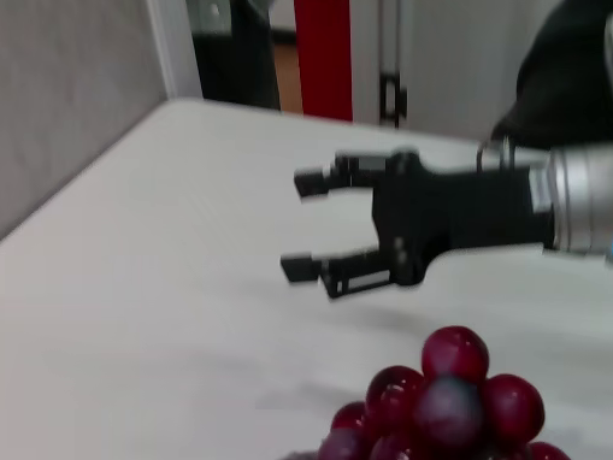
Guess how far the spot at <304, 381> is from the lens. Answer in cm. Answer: 47.8cm or so.
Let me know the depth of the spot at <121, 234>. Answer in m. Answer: About 0.616m.
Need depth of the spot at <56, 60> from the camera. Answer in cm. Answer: The camera is 67.3cm from the spot at <56, 60>.
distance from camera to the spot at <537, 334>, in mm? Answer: 495mm.
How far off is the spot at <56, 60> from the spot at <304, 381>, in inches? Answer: Close to 15.3in.
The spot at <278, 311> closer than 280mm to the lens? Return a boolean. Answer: False
